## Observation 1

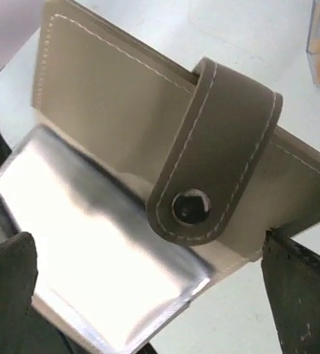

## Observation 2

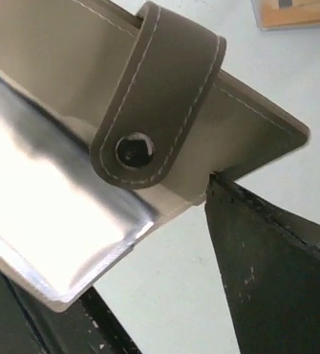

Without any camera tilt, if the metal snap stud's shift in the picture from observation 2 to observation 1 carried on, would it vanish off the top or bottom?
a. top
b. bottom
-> b.
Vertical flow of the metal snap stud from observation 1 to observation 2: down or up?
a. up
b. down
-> a.
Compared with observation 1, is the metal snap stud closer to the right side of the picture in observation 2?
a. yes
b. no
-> b.
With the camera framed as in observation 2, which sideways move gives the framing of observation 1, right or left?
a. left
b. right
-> a.
